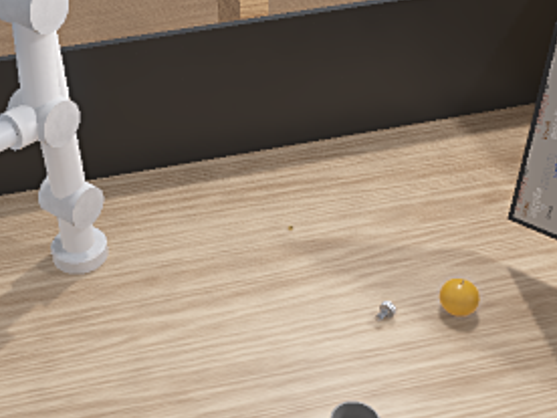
### Would you say the spot at (138, 245) is behind the spot at (41, 346), depth-wise, from the camera's view?
Yes.

### Would you say the spot at (501, 184) is behind the spot at (85, 404), depth-wise, from the camera's view?
Yes.

### Would you say the spot at (279, 144) is behind the spot at (461, 309), depth-wise, from the camera's view?
Yes.

### Compute the depth of the spot at (342, 396) in camera coordinates. (Unit: metres) Just the number.
1.28

### What is the distance between the spot at (85, 404) and the spot at (342, 396), measured point to point in metres? Just the number.
0.40

